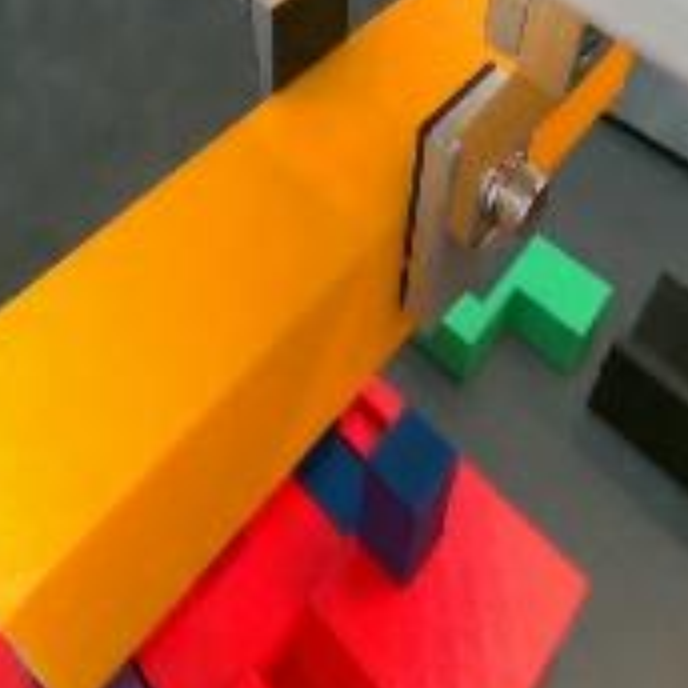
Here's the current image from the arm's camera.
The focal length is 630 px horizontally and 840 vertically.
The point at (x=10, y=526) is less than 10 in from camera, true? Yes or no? Yes.
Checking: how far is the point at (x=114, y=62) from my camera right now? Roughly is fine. 17 in.
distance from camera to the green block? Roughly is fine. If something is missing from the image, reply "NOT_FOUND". 17 in.
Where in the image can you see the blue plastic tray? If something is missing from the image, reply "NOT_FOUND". NOT_FOUND
